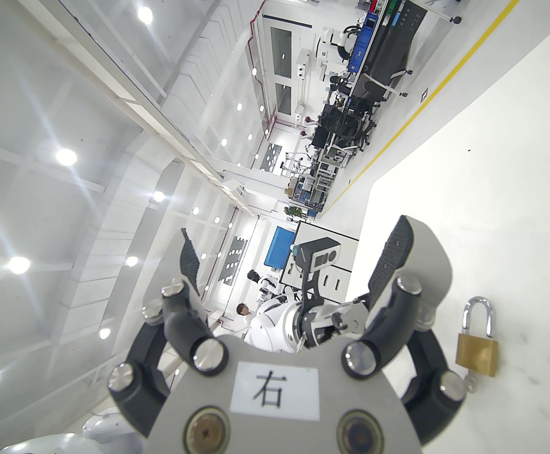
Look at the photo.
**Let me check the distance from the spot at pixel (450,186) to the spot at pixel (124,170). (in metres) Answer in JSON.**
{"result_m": 4.500}

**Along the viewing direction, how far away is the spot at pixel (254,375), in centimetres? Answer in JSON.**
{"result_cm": 6.4}

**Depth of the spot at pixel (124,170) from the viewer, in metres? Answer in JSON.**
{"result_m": 3.573}

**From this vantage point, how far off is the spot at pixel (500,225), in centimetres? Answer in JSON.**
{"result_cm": 24.0}

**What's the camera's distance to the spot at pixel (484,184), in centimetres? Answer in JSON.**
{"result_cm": 27.9}

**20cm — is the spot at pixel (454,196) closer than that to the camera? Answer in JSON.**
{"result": false}

